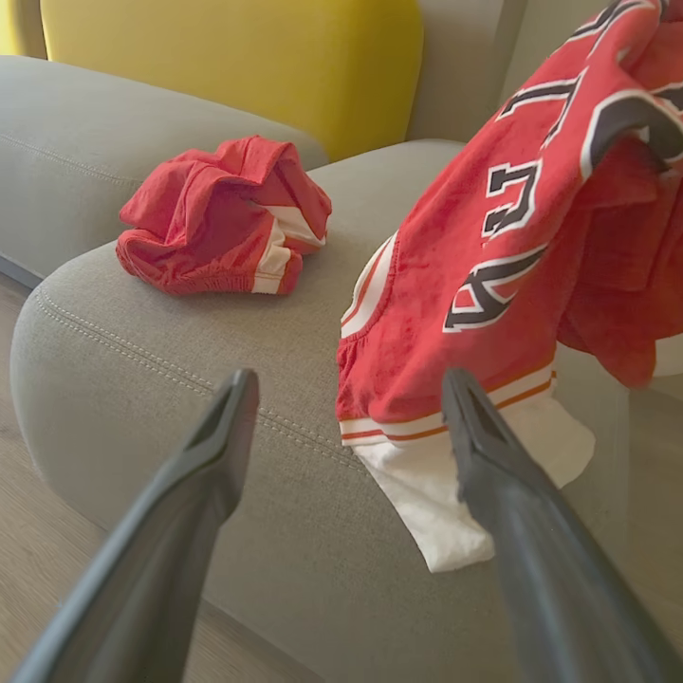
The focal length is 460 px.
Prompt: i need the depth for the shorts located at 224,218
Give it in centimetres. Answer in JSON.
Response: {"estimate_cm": 37.5}

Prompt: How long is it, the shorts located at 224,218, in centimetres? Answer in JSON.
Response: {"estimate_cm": 19.1}

